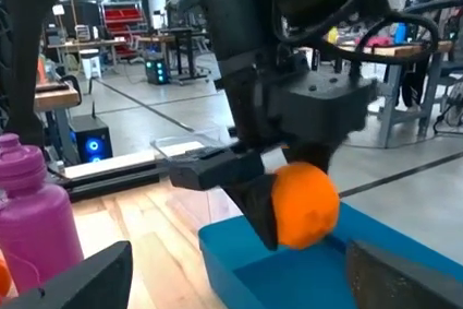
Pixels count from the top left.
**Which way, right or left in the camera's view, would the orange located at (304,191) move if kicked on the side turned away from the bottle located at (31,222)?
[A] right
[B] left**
B

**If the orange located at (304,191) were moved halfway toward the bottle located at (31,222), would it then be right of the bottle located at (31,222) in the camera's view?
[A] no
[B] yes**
B

